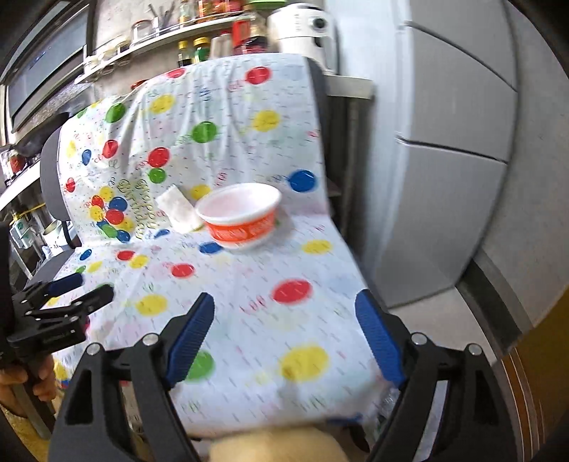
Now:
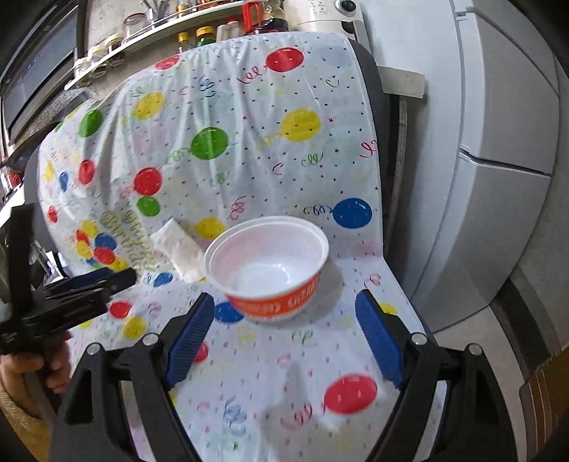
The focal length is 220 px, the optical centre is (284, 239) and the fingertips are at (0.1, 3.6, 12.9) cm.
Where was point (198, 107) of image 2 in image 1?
[198, 107]
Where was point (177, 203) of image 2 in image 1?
[179, 173]
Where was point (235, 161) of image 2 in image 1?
[221, 144]
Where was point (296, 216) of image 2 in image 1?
[262, 183]
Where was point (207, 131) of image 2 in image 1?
[204, 124]
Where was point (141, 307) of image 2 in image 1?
[144, 250]
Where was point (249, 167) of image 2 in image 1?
[230, 149]
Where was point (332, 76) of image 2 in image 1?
[290, 87]
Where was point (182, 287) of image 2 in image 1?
[178, 236]
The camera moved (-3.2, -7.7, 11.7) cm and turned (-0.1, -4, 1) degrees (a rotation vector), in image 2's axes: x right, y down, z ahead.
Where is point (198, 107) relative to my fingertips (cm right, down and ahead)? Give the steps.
Same point in image 1: (198, 107)
Lens distortion: too large to triangulate
Estimated depth: about 23.2 cm
Right of the camera: about -11.1 cm
Down from the camera: about -17.2 cm
Offset = (right, down, depth) - fingertips = (-11.1, -17.2, 23.2) - (0.1, 3.6, 12.9) = (-11.2, -20.8, 10.3) cm
Would closing now pinch that exact spot? no
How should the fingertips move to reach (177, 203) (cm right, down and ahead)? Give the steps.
Same point in image 1: (179, 173)
Lens distortion: too large to triangulate
Estimated depth: about 28.2 cm
Right of the camera: about -15.0 cm
Down from the camera: about -5.1 cm
Offset = (right, down, depth) - fingertips = (-15.0, -5.1, 28.2) - (0.1, 3.6, 12.9) = (-15.1, -8.7, 15.3) cm
Would closing now pinch that exact spot? no
